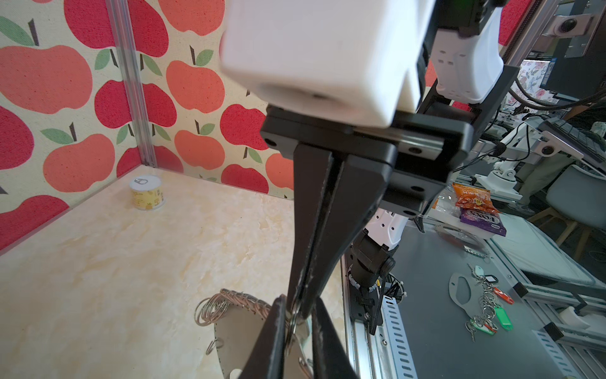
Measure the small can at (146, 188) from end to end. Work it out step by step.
Real span ≈ 9.0 cm
Opposite edges: (144, 175), (150, 209)
Span in pixels = √((150 − 144)² + (209 − 175)²) = 35 px
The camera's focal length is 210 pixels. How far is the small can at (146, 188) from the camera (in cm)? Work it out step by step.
Distance from the camera = focal length × real span ÷ span in pixels = 210 × 9.0 ÷ 35 = 54.0 cm
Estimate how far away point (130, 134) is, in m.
0.722
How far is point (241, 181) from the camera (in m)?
0.813
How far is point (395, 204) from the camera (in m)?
0.133
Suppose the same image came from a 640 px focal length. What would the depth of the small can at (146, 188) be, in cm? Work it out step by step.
Distance from the camera = focal length × real span ÷ span in pixels = 640 × 9.0 ÷ 35 = 164.6 cm
